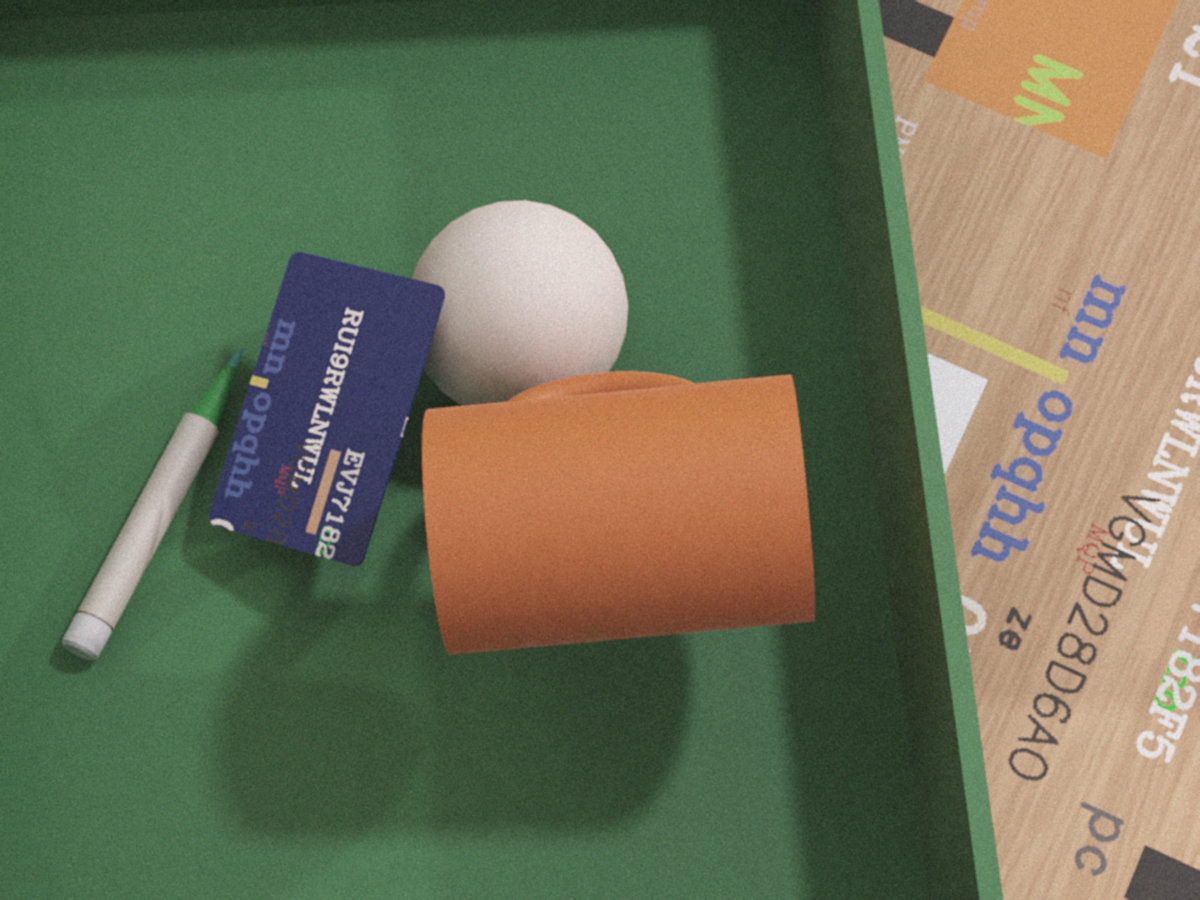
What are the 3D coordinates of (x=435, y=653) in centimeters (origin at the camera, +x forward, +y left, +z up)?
(79.5, 4.9, -6.1)

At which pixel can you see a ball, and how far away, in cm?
[521, 302], 76.9 cm

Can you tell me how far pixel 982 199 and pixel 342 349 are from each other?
22.3cm

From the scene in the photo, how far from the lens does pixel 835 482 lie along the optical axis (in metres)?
0.822

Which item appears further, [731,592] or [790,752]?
[790,752]

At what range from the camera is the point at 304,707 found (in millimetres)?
787

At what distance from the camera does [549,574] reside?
2.277 feet

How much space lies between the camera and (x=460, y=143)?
0.861 m

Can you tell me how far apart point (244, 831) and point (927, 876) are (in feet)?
0.655

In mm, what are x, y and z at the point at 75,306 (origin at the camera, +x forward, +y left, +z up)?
(833, 165, 45)

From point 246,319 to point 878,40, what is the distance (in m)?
0.215

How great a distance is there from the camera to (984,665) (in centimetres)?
80.4

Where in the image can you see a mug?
(617, 511)

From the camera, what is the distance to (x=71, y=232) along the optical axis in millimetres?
843

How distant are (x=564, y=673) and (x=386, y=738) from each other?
57 mm

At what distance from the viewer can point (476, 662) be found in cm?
79.4

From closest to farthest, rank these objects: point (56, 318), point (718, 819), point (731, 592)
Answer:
point (731, 592) < point (718, 819) < point (56, 318)

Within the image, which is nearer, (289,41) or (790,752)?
(790,752)

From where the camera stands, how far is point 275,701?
2.582 ft
